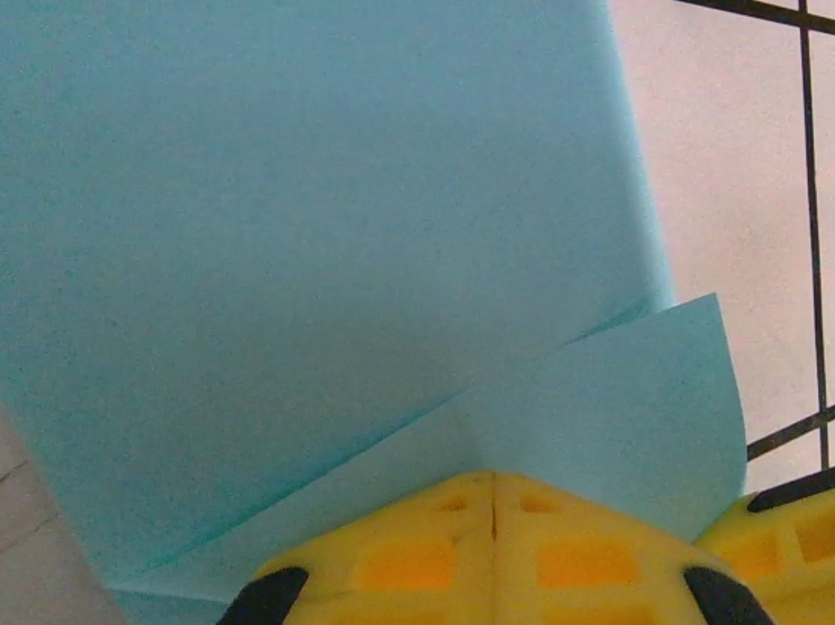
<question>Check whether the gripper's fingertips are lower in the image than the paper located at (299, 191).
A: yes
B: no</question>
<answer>A</answer>
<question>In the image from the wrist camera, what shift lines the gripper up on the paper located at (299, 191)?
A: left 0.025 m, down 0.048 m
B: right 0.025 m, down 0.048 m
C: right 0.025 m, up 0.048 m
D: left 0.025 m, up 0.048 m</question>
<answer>D</answer>
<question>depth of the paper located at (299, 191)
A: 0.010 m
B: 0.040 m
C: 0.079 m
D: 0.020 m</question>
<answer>C</answer>
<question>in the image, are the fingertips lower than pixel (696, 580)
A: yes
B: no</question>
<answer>B</answer>
